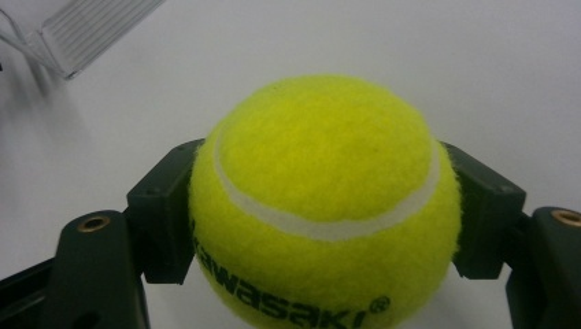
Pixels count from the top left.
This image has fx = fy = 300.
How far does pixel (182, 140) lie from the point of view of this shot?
Approximately 19.7 centimeters.
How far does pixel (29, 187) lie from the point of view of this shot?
Approximately 22.2 centimeters.
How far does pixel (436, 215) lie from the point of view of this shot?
Approximately 6.4 centimeters.
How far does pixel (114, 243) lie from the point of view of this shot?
Approximately 6.4 centimeters.
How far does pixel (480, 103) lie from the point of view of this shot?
Approximately 15.5 centimeters.
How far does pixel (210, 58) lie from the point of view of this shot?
Approximately 21.8 centimeters.
